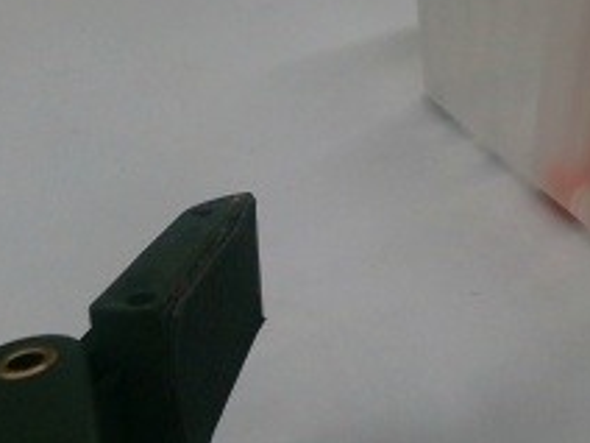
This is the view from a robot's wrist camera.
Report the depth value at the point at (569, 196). Estimated at 20.7 cm.
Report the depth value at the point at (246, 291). Estimated at 9.7 cm.
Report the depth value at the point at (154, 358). Estimated at 7.2 cm.
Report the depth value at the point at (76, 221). Estimated at 25.2 cm.
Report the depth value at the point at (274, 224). Estimated at 23.7 cm.
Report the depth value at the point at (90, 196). Estimated at 26.1 cm.
